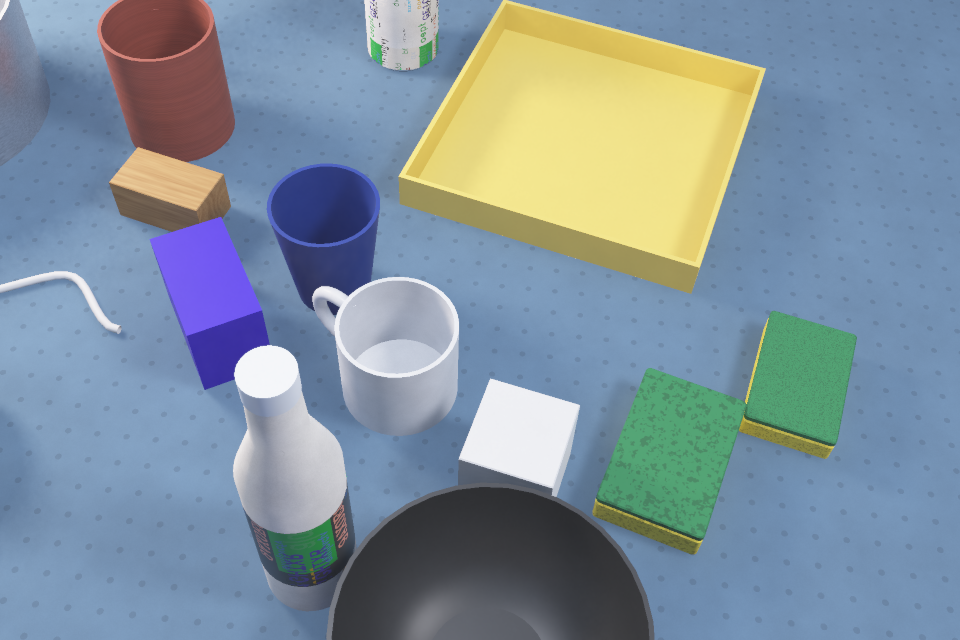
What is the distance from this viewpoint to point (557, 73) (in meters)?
0.98

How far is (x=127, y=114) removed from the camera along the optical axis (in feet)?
2.88

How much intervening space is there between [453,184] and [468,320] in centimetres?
14.0

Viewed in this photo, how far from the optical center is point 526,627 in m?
0.67

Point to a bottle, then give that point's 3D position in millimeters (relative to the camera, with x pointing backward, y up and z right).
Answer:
(291, 483), at (-554, -85, -98)

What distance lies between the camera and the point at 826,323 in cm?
82.5

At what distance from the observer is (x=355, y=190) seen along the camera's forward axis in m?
0.79

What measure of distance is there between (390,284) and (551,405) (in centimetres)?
14.5

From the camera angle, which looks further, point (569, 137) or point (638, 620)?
point (569, 137)

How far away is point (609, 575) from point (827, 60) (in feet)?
1.96

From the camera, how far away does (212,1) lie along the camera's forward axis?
1.03 metres

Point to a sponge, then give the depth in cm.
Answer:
(670, 461), 71.6 cm

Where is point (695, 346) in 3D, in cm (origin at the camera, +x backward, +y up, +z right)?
(-80.8, -2.0, 16.4)

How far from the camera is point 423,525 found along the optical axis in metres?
0.66

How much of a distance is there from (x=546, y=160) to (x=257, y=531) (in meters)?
0.45

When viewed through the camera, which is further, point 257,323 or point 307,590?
point 257,323

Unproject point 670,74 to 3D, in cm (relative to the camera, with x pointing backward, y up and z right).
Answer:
(-98.6, 22.8, 17.7)

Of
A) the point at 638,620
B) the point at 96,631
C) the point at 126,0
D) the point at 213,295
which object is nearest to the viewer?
the point at 638,620

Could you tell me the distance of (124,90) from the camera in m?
0.85
